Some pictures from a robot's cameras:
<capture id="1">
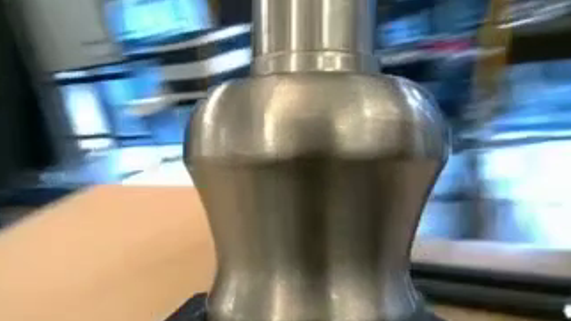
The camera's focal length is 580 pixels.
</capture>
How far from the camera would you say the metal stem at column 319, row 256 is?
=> Approximately 3.1 inches
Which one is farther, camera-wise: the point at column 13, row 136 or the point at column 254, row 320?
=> The point at column 13, row 136
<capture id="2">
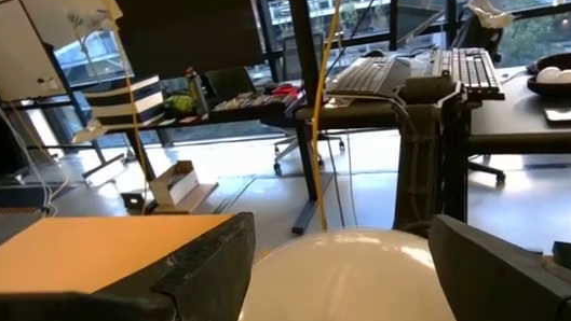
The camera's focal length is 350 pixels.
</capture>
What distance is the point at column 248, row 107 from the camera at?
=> Approximately 67.2 inches
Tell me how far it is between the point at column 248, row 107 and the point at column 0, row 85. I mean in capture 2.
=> Approximately 100.1 inches
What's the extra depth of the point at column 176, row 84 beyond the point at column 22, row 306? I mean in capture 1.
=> Approximately 55.2 inches
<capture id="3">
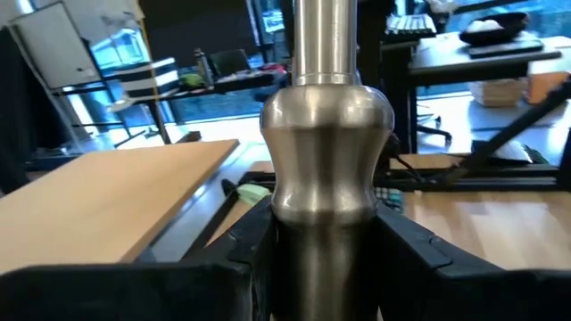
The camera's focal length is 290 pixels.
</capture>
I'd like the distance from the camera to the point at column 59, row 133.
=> Approximately 123.5 inches
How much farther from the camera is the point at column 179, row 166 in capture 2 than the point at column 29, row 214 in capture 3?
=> 73.2 inches
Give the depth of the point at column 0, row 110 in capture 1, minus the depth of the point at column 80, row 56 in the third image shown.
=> 25.0 inches
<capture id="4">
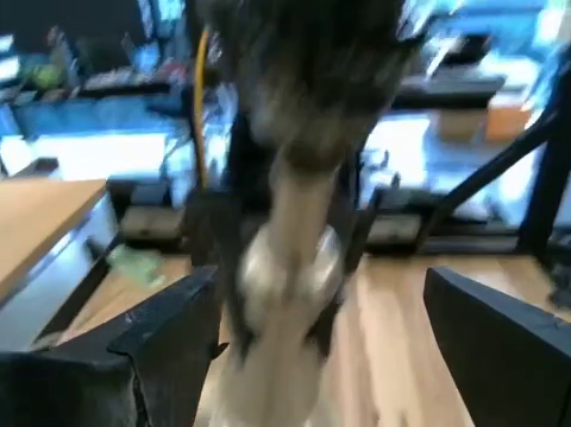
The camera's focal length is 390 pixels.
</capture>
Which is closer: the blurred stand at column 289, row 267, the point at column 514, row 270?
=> The blurred stand at column 289, row 267
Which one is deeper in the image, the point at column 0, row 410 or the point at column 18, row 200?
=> The point at column 18, row 200
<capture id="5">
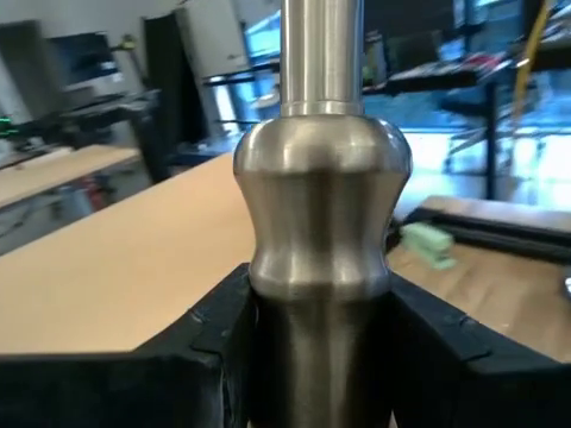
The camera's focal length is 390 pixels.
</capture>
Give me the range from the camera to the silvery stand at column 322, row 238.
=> Approximately 3.1 inches
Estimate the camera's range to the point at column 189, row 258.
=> Approximately 28.9 inches
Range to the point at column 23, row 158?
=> Approximately 87.7 inches
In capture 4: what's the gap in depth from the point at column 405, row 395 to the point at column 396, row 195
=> Approximately 9.8 inches
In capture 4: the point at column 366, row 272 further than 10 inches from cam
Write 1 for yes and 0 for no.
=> 1
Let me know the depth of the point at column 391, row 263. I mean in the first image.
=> Approximately 3.2 inches
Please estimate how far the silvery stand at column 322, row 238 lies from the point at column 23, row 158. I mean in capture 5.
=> Approximately 105.6 inches
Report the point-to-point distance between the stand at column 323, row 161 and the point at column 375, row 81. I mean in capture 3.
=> Approximately 23.0 inches
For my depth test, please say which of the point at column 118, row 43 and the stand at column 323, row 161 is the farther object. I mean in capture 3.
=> The point at column 118, row 43
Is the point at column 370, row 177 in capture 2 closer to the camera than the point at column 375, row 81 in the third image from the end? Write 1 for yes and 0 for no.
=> 0
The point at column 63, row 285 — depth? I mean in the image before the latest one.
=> Approximately 25.4 inches
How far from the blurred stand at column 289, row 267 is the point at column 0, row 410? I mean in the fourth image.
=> Approximately 5.3 inches
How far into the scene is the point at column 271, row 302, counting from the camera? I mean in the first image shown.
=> Approximately 3.1 inches
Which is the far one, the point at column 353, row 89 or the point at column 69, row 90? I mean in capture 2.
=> The point at column 69, row 90
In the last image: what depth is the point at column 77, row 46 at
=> Approximately 92.9 inches
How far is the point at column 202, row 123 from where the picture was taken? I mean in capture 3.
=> Approximately 139.0 inches
